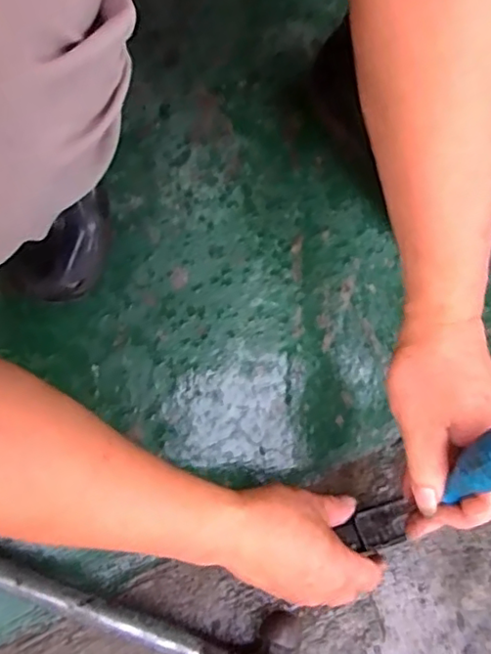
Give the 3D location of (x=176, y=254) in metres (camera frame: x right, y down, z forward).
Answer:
(-0.064, -0.066, 0.554)

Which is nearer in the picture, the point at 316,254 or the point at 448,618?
the point at 448,618

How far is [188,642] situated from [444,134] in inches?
15.40

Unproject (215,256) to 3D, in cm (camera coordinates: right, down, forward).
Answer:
(-2.8, -6.4, 55.9)

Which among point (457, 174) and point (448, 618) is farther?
point (448, 618)

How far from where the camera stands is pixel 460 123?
0.320 metres

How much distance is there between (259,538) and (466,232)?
0.224 metres

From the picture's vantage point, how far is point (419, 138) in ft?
1.080

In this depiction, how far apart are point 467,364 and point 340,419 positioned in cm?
20.8

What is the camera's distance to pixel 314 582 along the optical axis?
390mm

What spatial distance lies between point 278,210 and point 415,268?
0.776 feet

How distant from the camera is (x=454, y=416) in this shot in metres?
0.344

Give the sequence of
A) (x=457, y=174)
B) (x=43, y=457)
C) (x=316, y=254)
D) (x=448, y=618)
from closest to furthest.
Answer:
(x=43, y=457) → (x=457, y=174) → (x=448, y=618) → (x=316, y=254)

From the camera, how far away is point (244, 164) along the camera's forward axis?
579 millimetres

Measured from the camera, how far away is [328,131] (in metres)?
0.583

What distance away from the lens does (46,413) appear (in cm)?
31.5

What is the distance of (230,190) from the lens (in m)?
0.573

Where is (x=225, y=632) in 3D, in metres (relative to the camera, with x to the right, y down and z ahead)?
(-0.017, 0.254, 0.482)

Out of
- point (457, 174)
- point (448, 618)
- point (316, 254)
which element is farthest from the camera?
point (316, 254)

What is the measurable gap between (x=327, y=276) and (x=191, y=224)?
0.442ft

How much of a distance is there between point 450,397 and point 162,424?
266 millimetres

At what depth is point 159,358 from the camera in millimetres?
533

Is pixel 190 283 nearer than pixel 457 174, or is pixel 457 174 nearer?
pixel 457 174
